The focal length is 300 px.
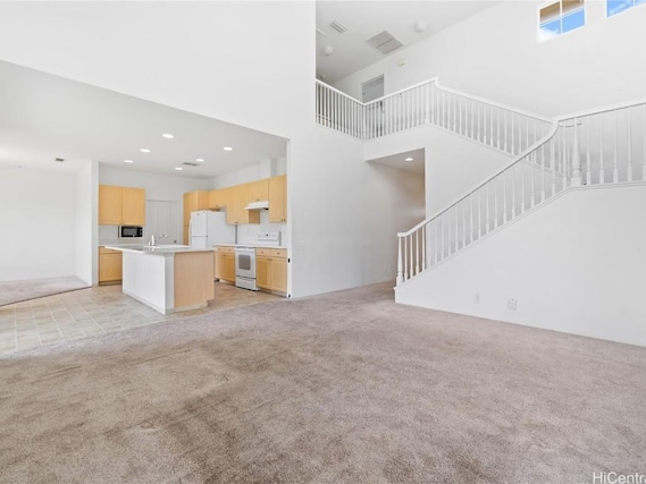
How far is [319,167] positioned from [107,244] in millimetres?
5569

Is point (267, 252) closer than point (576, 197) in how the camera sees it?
No

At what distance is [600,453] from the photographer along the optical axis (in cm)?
152

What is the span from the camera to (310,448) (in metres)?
1.56

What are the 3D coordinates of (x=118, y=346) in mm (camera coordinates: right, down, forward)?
(-2071, 1058, 3015)

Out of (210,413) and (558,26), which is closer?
(210,413)

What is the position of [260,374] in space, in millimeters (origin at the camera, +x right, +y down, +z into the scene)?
(-506, 1075, 2411)

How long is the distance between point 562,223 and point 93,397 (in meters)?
4.83

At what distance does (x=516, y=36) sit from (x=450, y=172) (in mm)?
3136

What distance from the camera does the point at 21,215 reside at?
7.22 metres

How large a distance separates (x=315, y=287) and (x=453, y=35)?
637 cm

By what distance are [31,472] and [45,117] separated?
4.65m

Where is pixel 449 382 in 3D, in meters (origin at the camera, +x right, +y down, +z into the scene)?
(0.96, 1.08, 2.28)

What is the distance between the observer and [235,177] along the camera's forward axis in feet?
26.6

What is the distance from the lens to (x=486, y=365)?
259 cm

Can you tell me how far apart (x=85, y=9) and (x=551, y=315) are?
627 centimetres

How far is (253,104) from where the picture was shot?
4.71 meters

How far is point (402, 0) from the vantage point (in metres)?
5.96

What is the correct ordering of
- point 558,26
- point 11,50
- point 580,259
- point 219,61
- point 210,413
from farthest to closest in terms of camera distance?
point 558,26
point 219,61
point 580,259
point 11,50
point 210,413

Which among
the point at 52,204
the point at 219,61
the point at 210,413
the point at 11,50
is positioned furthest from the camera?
the point at 52,204

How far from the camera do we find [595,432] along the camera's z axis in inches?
66.6

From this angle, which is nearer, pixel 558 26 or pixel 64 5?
pixel 64 5

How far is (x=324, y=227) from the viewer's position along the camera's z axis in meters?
5.81
